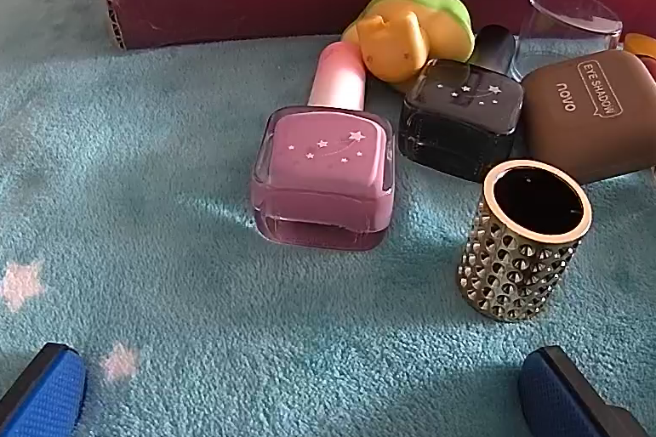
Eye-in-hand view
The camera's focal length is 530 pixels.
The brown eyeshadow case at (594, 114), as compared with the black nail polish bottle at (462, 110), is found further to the right in the image.
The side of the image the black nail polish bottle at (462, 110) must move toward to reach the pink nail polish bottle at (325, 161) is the left.
